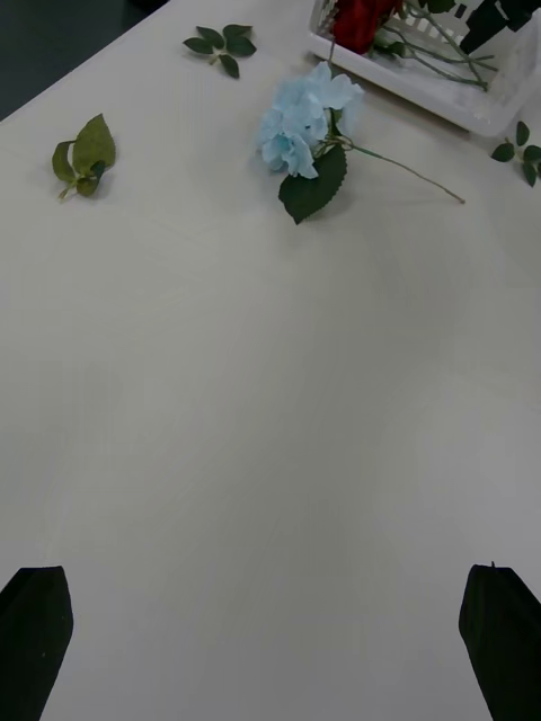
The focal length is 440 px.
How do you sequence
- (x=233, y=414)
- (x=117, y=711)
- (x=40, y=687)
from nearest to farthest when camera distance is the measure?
(x=40, y=687) < (x=117, y=711) < (x=233, y=414)

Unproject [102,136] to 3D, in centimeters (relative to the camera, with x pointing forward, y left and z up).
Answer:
(49.2, 18.6, 25.2)

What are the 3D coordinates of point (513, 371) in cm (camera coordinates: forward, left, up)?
(50.4, -28.1, -1.2)

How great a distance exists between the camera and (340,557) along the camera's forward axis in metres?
0.36

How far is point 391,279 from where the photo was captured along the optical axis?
52.3 centimetres

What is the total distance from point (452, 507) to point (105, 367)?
33.8cm

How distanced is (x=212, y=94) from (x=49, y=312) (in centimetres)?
40.7

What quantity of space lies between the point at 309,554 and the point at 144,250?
32.8 centimetres

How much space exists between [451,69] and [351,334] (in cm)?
65.7

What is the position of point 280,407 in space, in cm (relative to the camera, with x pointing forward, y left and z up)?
(40.8, -1.1, -4.3)

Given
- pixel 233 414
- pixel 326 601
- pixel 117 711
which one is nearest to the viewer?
pixel 117 711

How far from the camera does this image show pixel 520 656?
82 mm

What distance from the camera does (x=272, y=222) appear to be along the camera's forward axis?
51.8cm

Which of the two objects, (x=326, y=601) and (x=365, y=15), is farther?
(x=365, y=15)

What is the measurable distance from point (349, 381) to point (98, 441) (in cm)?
23.8

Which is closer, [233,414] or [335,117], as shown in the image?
[233,414]

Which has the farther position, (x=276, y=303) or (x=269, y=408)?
(x=276, y=303)

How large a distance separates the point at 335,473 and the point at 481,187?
529 mm

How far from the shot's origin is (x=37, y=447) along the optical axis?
340 mm

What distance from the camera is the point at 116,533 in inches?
12.86

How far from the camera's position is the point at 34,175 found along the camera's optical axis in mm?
463

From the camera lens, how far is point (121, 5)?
2020mm

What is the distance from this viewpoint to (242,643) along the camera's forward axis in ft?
1.03
